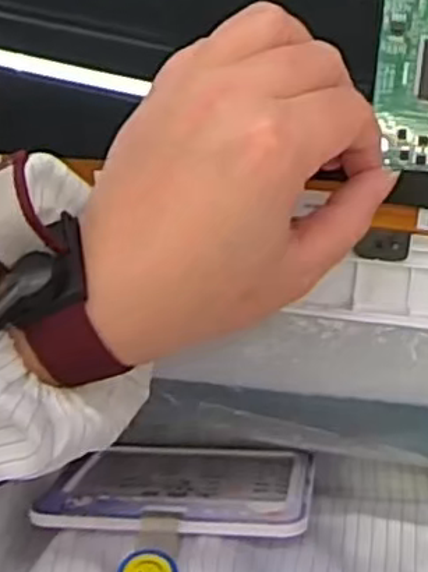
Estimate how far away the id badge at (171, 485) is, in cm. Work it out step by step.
Endpoints: (34, 503), (310, 510)
True size ~ 10.5 cm
Apparent size = sqrt((310 - 34)**2 + (510 - 503)**2) = 276 px
Focal length ~ 820 px
Distance from the camera = focal length * true size / apparent size = 820 * 10.5 / 276 = 31.2 cm
